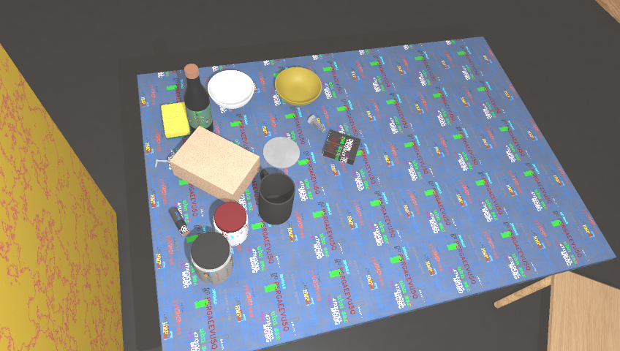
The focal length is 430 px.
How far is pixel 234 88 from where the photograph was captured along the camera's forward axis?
4.047 ft

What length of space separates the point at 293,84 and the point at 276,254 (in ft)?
1.707

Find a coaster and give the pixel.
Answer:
(281, 152)

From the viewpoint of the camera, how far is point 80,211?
4.695ft

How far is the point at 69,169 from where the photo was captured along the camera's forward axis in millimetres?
1388

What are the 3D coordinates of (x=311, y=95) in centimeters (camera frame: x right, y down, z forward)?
(0.3, -23.2, 124.9)

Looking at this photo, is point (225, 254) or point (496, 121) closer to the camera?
point (225, 254)

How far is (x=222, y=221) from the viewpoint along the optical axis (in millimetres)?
936

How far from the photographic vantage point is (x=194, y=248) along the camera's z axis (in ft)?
2.877

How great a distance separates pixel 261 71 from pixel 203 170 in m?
0.411

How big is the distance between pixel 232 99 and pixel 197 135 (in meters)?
0.198

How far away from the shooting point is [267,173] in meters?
1.002

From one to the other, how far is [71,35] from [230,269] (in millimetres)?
2089

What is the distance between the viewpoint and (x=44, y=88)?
2198mm

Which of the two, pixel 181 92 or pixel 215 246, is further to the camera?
pixel 181 92

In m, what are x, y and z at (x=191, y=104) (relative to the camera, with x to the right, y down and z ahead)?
(-0.281, -0.169, 1.025)

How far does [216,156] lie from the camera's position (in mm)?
1046

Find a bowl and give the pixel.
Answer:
(298,85)

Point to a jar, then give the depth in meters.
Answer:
(232, 222), 0.937 meters

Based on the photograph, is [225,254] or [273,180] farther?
[273,180]

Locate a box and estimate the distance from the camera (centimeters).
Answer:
[215,165], 103.2 centimeters
